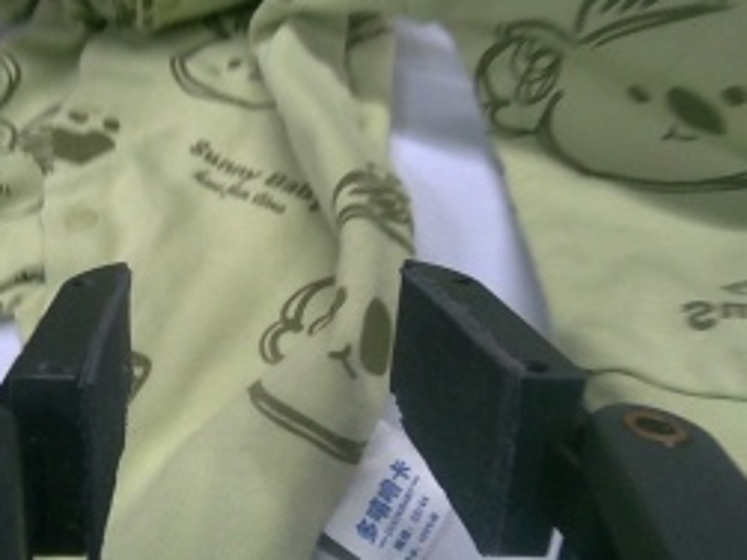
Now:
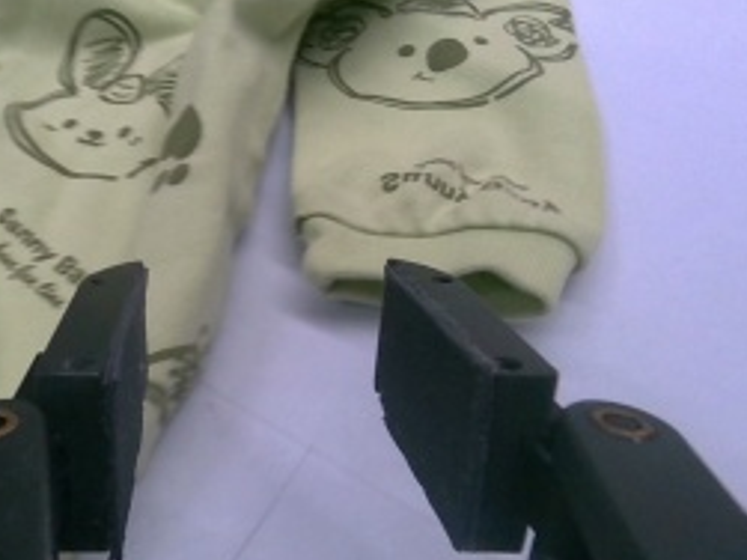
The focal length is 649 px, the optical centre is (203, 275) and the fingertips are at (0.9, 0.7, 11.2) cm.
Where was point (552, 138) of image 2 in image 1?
out of view
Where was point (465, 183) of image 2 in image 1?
out of view
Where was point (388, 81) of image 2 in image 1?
[629, 150]
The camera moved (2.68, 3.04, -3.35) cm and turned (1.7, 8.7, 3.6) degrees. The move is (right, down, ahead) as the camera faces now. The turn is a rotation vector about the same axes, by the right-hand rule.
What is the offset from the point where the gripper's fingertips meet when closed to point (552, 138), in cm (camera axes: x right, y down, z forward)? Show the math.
Match in image 1: out of view, so can't triangulate
Depth ≈ 18.5 cm
Right of the camera = (x − centre x) × depth ÷ focal length = (552 − 203) × 18.5 ÷ 649 = 9.9 cm
Down from the camera = (y − centre y) × depth ÷ focal length = (138 − 275) × 18.5 ÷ 649 = -3.9 cm
From the fingertips = (right, down, depth) − fingertips = (9.9, -3.9, 18.5) − (0.9, 0.7, 11.2) = (9.0, -4.6, 7.3) cm
Between the fingers? no
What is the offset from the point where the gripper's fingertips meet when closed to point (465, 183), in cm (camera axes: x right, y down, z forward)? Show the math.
Match in image 1: out of view, so can't triangulate
Depth ≈ 17.8 cm
Right of the camera = (x − centre x) × depth ÷ focal length = (465 − 203) × 17.8 ÷ 649 = 7.2 cm
Down from the camera = (y − centre y) × depth ÷ focal length = (183 − 275) × 17.8 ÷ 649 = -2.5 cm
From the fingertips = (right, down, depth) − fingertips = (7.2, -2.5, 17.8) − (0.9, 0.7, 11.2) = (6.3, -3.2, 6.6) cm
Between the fingers? no
